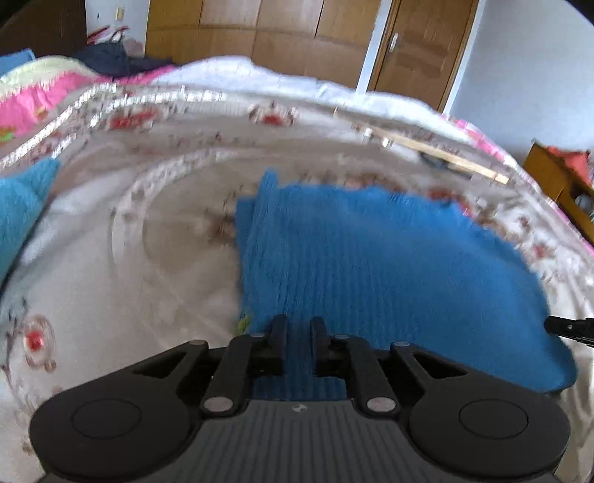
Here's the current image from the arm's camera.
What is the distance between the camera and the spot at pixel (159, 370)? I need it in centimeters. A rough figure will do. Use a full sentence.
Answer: The range from the camera to the spot at pixel (159, 370) is 8 centimetres.
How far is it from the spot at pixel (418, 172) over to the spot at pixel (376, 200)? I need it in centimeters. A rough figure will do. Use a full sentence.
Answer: The estimated distance from the spot at pixel (376, 200) to the spot at pixel (418, 172) is 24 centimetres.
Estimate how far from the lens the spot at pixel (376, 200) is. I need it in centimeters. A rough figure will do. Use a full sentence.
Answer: In this image, the depth of the spot at pixel (376, 200) is roughly 27 centimetres.
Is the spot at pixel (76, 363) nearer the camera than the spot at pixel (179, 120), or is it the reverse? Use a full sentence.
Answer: Of the spot at pixel (179, 120) and the spot at pixel (76, 363), the one nearer the lens is the spot at pixel (76, 363).
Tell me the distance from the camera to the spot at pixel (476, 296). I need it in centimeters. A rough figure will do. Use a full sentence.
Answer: Relative to the camera, the spot at pixel (476, 296) sits at a depth of 21 centimetres.
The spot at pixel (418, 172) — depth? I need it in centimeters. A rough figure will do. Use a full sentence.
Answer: The spot at pixel (418, 172) is at a depth of 45 centimetres.
